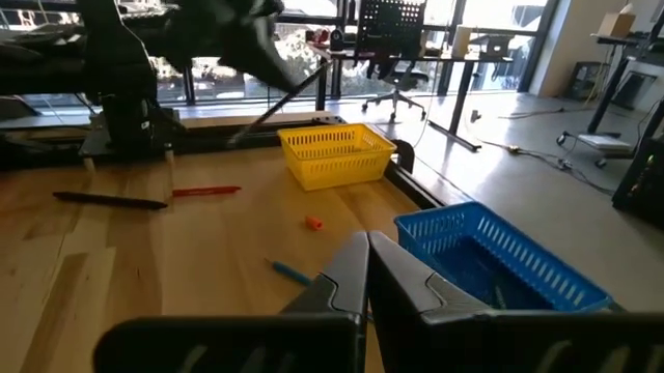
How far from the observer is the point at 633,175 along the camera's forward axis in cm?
212.7

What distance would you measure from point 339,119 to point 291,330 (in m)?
0.67

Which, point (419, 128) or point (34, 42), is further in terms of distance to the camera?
point (419, 128)

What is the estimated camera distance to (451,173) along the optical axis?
248.7 cm

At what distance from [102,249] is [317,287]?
0.36 metres

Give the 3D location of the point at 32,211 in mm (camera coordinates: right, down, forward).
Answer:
(-351, 29, 381)

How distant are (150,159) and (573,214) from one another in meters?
2.37

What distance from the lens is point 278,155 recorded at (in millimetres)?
563

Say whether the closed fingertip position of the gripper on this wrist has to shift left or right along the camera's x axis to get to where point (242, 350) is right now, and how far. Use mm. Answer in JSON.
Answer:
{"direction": "left", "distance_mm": 21}

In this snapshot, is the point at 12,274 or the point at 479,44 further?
the point at 479,44

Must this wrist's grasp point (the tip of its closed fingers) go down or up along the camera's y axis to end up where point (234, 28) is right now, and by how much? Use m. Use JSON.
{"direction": "up", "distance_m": 0.152}

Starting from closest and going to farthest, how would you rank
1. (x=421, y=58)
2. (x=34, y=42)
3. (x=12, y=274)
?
1. (x=12, y=274)
2. (x=34, y=42)
3. (x=421, y=58)

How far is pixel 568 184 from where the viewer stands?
2458 mm

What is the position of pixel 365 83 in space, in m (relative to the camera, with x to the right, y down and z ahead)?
(0.294, -1.114, 3.615)

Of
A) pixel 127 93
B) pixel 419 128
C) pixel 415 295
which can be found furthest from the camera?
pixel 419 128

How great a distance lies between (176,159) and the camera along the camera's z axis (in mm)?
526

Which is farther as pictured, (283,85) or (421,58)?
(421,58)

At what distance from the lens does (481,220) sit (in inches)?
14.34

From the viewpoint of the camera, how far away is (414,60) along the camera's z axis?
7.852ft

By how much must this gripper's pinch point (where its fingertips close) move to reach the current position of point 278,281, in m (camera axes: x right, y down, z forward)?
(-0.068, 0.072, 0.213)

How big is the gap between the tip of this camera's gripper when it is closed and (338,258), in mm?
28

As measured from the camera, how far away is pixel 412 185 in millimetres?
474

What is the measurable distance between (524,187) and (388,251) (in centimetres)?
263.1

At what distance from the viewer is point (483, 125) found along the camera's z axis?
3504 millimetres

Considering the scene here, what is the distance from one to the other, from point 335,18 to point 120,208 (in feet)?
11.41

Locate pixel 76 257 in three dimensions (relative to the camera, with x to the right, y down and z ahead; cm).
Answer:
(-25.7, 6.9, 32.6)

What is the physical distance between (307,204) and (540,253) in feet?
0.87
